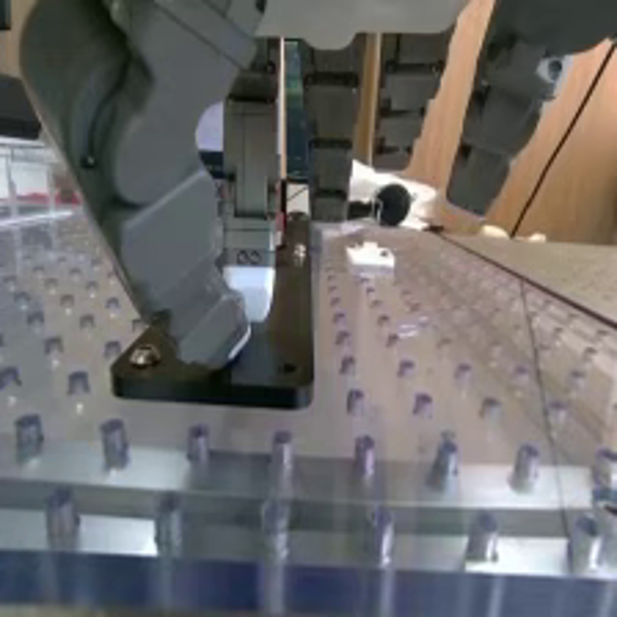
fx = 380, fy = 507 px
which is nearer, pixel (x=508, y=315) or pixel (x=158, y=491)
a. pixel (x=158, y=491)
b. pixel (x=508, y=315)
a. pixel (x=158, y=491)
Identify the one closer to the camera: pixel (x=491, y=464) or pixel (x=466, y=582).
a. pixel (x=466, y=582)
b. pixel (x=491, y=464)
a. pixel (x=466, y=582)
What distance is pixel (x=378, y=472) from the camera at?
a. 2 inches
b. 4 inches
b. 4 inches
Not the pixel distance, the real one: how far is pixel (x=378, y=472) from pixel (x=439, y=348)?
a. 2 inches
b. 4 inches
b. 4 inches
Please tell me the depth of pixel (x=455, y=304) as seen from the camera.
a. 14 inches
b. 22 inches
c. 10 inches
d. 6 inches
c. 10 inches
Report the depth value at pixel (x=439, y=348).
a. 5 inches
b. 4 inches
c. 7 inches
c. 7 inches
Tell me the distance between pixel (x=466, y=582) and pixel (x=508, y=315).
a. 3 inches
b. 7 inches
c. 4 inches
b. 7 inches
